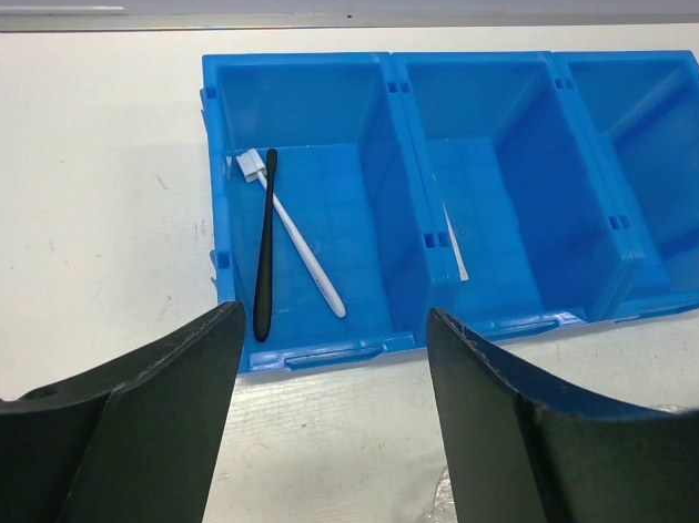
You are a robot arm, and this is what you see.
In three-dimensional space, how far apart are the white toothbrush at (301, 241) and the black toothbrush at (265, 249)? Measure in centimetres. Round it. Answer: 3
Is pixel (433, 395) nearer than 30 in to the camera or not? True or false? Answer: true
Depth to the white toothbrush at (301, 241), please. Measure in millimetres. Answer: 394
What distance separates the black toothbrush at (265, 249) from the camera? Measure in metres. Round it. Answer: 0.39
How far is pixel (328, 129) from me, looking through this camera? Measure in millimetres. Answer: 423
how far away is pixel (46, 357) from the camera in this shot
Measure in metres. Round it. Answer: 0.34
